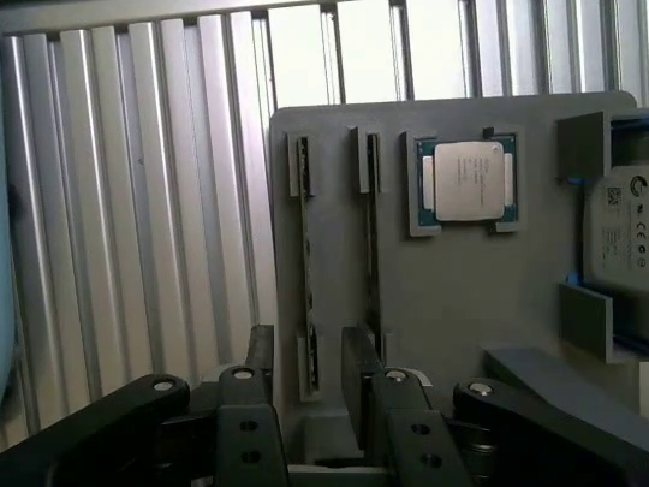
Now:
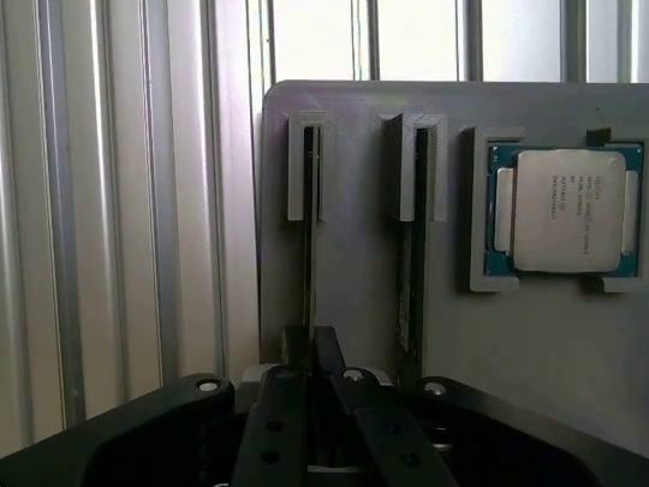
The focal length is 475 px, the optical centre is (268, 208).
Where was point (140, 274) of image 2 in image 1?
[194, 240]
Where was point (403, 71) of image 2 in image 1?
[361, 94]
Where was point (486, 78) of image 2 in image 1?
[415, 97]
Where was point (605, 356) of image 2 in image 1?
[505, 276]
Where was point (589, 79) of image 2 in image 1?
[484, 94]
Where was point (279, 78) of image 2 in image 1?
[279, 106]
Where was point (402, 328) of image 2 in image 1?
[368, 263]
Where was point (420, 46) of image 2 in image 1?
[371, 79]
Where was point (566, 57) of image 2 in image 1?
[469, 79]
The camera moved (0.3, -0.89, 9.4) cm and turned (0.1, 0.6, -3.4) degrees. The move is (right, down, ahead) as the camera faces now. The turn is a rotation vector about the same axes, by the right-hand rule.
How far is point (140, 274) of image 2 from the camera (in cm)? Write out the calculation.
Same point in image 1: (194, 240)
Lens distortion: small
Corrected for the turn = (194, 240) rotated by (-0.1, -0.6, 3.4) degrees = (187, 236)
Disparity in x = 187 - 140 = 47 px
Pixels from centre = 187 - 268 = -81 px
Depth = (focal length × move right - pixels from centre × move ahead) / disparity = (475 × 0.3 - (-81) × 9.4) / 47 = (142.5 - (-761.4)) / 47 = 903.9 / 47 = 19.2 cm
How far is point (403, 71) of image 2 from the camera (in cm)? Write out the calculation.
Same point in image 1: (361, 94)
Lens distortion: small
Corrected for the turn = (361, 94) rotated by (-0.1, -0.6, 3.4) degrees = (362, 101)
Disparity in x = 362 - 403 = -41 px
Pixels from centre = 362 - 268 = 94 px
Depth = (focal length × move right - pixels from centre × move ahead) / disparity = (475 × 0.3 - 94 × 9.4) / (-41) = (142.5 - 883.6) / (-41) = -741.1 / (-41) = 18.1 cm
